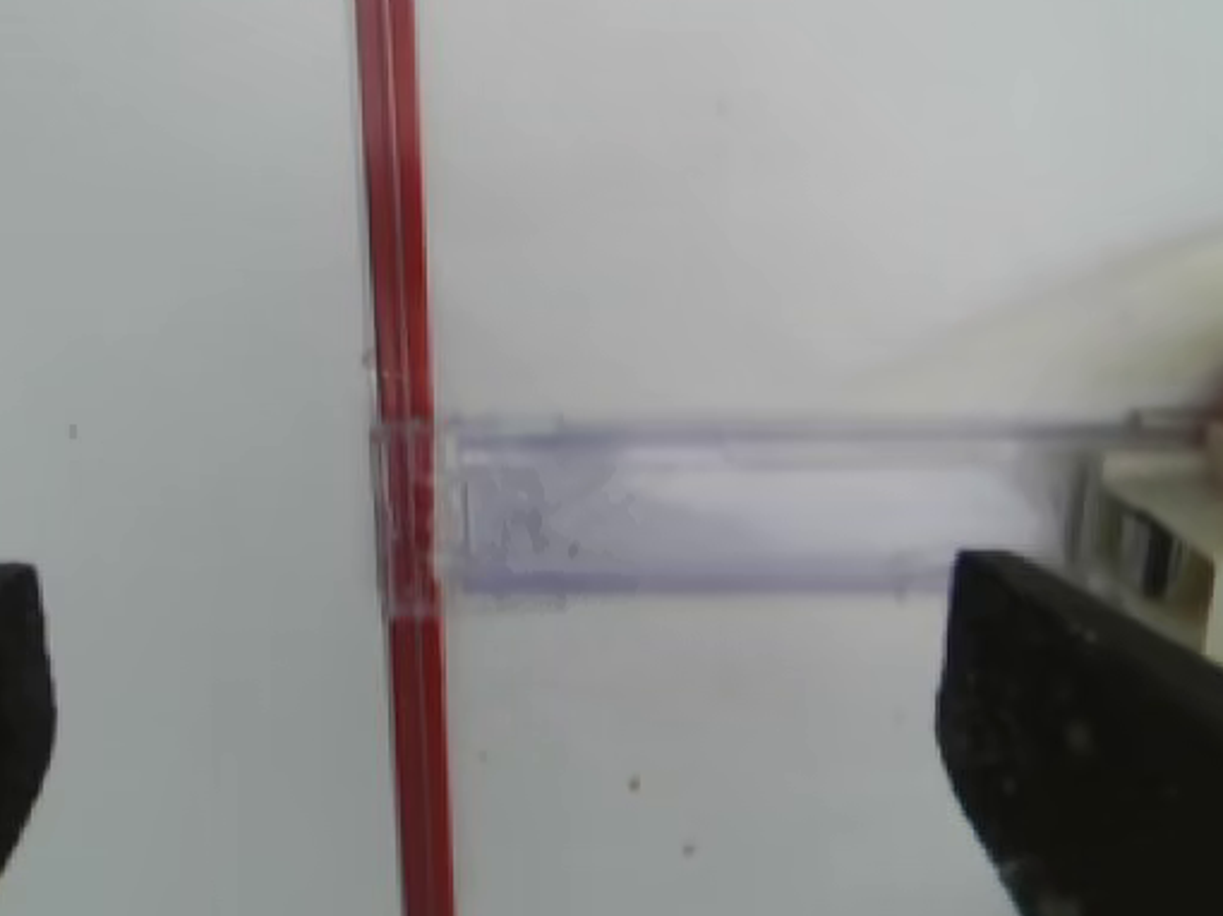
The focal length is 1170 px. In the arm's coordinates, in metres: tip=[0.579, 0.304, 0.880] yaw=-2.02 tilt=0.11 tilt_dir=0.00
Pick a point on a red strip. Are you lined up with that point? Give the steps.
Red strip: pixel (430, 746)
Where the gripper would land: (516, 364)
Gap right in the image ≈ -0.018 m
Gap up in the image ≈ -0.085 m
Image right, in the arm's axes = (cos(yaw), sin(yaw)) = (cos(-2.02), sin(-2.02)) = (-0.434, -0.901)
Image up, in the arm's axes = (-sin(yaw), cos(yaw)) = (0.901, -0.434)
Move = gap right * image right + gap up * image up = -0.018 * (-0.434, -0.901) + (-0.085) * (0.901, -0.434) = (-0.069, 0.053) m
Goal = tip + move = (0.579, 0.304) + (-0.069, 0.053) = (0.510, 0.357) m
Length of the move = sqrt((-0.069)^2 + 0.053^2) = 0.087 m
Lined up (within 0.02 m)? 0.087 >= 0.02, so no
